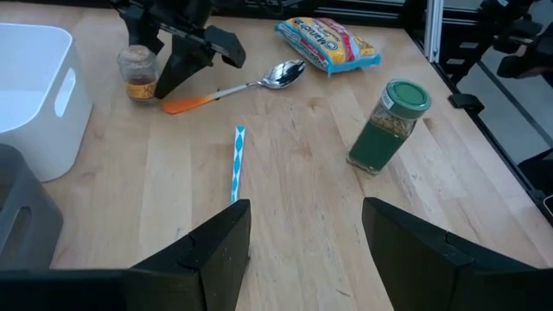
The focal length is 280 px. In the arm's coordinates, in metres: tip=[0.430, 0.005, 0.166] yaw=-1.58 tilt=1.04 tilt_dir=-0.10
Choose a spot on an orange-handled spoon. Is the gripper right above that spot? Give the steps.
Orange-handled spoon: at (285, 73)
Spot straight below the gripper: (260, 303)
Error right in the picture ≈ 0.019 m
Error up in the picture ≈ 0.285 m
Picture right, in the arm's axes = (cos(yaw), sin(yaw)) = (cos(-1.58), sin(-1.58)) = (-0.009, -1.000)
Picture up, in the arm's axes = (-sin(yaw), cos(yaw)) = (1.000, -0.009)
Move = error right * picture right + error up * picture up = 0.019 * (-0.009, -1.000) + 0.285 * (1.000, -0.009) = (0.285, -0.022) m
New position = tip + move = (0.430, 0.005) + (0.285, -0.022) = (0.715, -0.017) m
Distance to move = sqrt(0.285^2 + (-0.022)^2) = 0.286 m
Lined up (within 0.02 m)? 0.286 >= 0.02, so no
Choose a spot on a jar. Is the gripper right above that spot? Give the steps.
Jar: at (403, 104)
Spot straight below the gripper: (260, 303)
Error right in the picture ≈ 0.115 m
Error up in the picture ≈ 0.146 m
Picture right, in the arm's axes = (cos(yaw), sin(yaw)) = (cos(-1.58), sin(-1.58)) = (-0.009, -1.000)
Picture up, in the arm's axes = (-sin(yaw), cos(yaw)) = (1.000, -0.009)
Move = error right * picture right + error up * picture up = 0.115 * (-0.009, -1.000) + 0.146 * (1.000, -0.009) = (0.145, -0.116) m
New position = tip + move = (0.430, 0.005) + (0.145, -0.116) = (0.575, -0.111) m
Distance to move = sqrt(0.145^2 + (-0.116)^2) = 0.186 m
Lined up (within 0.02 m)? 0.186 >= 0.02, so no
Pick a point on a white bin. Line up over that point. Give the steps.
White bin: at (45, 100)
Spot straight below the gripper: (260, 303)
Error right in the picture ≈ -0.189 m
Error up in the picture ≈ 0.124 m
Picture right, in the arm's axes = (cos(yaw), sin(yaw)) = (cos(-1.58), sin(-1.58)) = (-0.009, -1.000)
Picture up, in the arm's axes = (-sin(yaw), cos(yaw)) = (1.000, -0.009)
Move = error right * picture right + error up * picture up = -0.189 * (-0.009, -1.000) + 0.124 * (1.000, -0.009) = (0.126, 0.188) m
New position = tip + move = (0.430, 0.005) + (0.126, 0.188) = (0.556, 0.193) m
Distance to move = sqrt(0.126^2 + 0.188^2) = 0.226 m
Lined up to begin with (within 0.02 m)? 0.226 >= 0.02, so no
